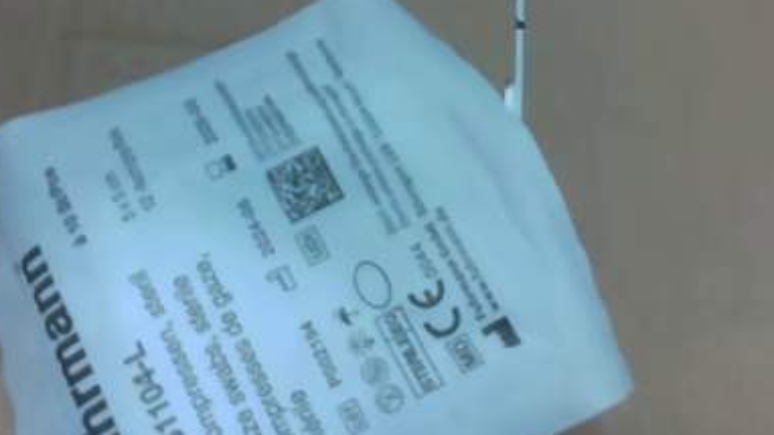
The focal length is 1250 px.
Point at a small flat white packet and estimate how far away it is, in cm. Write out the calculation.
Position in the image: (288, 326)
Edge pixels: (14, 411), (557, 188)
Span in pixels = √((557 − 14)² + (411 − 188)²) = 587 px
True span ≈ 8.1 cm
Distance from the camera = focal length × true span ÷ span in pixels = 1250 × 8.1 ÷ 587 = 17.2 cm
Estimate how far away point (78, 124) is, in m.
0.175
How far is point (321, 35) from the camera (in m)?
0.183
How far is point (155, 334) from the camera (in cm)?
16.3
